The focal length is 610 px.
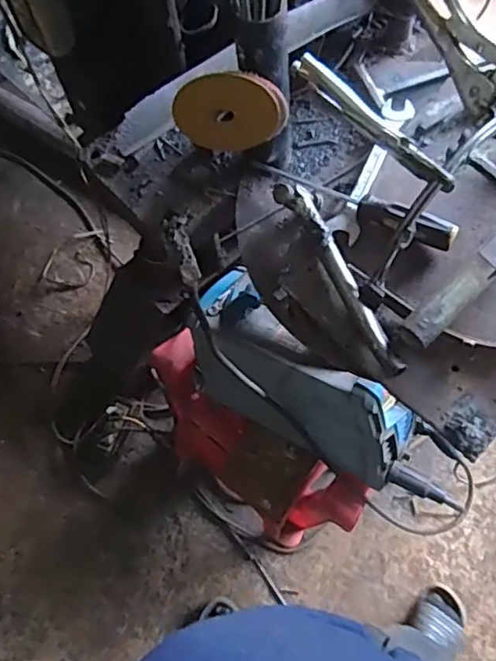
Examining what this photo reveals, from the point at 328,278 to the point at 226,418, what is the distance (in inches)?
24.43

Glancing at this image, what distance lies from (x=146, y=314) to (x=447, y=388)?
2.942 feet

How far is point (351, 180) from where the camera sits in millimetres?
697

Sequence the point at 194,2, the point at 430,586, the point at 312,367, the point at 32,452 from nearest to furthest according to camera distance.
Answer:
the point at 194,2, the point at 312,367, the point at 430,586, the point at 32,452

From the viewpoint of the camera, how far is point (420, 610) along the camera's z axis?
1.212m

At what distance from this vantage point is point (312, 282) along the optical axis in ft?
2.084

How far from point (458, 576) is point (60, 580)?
83.2 cm

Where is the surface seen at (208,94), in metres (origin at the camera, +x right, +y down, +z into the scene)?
(-0.037, -0.226, 0.575)

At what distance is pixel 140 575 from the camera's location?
131.1 centimetres

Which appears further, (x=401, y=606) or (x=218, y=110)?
(x=401, y=606)

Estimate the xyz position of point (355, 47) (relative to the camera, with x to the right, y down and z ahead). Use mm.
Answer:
(140, -365, 769)

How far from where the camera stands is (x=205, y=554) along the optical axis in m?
1.320

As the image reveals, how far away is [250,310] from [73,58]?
463 millimetres

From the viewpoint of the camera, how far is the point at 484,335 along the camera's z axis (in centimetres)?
59.3

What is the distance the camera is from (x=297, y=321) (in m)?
0.631

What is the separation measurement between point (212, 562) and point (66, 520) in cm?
33.2

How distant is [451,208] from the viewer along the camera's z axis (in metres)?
0.650

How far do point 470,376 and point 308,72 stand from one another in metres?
0.319

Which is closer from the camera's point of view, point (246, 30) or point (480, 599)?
point (246, 30)

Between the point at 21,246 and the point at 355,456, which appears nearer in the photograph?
the point at 355,456

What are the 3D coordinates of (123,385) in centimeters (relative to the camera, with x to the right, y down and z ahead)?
(-27.5, 12.2, 137.4)

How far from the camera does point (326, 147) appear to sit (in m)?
0.719

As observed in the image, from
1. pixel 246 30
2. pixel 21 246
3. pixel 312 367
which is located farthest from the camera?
pixel 21 246
